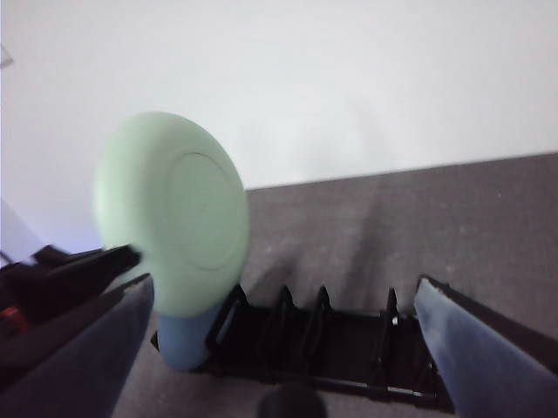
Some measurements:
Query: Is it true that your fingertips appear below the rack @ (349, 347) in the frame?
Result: no
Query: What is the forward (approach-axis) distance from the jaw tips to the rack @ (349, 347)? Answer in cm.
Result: 31.3 cm
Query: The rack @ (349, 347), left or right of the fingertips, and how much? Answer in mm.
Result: 86 mm to the right
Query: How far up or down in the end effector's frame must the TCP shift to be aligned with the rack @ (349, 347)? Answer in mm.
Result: 298 mm down
